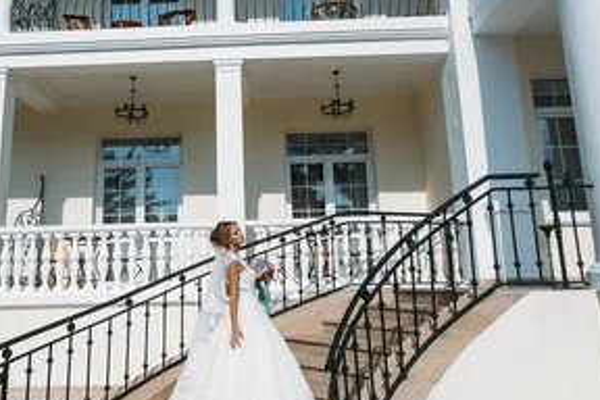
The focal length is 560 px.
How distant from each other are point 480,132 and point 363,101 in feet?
9.92

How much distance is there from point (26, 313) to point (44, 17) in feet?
17.3

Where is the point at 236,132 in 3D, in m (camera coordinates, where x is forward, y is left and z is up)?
(7.55, 0.90, 0.94)

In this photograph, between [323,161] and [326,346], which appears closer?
[326,346]

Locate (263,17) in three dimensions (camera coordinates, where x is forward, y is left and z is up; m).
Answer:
(9.89, 0.69, 3.32)

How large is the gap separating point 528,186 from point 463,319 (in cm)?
124

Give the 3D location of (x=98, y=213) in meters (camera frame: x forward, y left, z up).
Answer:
(9.59, 3.60, -0.23)

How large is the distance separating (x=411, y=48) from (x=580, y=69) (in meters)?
3.48

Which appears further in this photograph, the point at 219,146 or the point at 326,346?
the point at 219,146

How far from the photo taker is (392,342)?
5050 millimetres

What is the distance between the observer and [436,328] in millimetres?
4502

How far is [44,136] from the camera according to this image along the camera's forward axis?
960 centimetres

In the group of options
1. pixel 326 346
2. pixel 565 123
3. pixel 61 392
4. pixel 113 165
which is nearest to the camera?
pixel 326 346

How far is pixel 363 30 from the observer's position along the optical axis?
26.2 feet

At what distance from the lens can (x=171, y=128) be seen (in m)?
9.74

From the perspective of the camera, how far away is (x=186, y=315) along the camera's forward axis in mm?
7471

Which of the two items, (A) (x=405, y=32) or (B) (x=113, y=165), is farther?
(B) (x=113, y=165)

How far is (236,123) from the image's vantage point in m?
7.60

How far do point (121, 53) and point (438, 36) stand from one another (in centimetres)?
451

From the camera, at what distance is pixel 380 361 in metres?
4.67

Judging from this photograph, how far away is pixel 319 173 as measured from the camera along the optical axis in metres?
10.0

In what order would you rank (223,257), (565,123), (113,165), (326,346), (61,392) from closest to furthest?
1. (223,257)
2. (326,346)
3. (61,392)
4. (565,123)
5. (113,165)

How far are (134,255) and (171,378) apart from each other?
2.63m
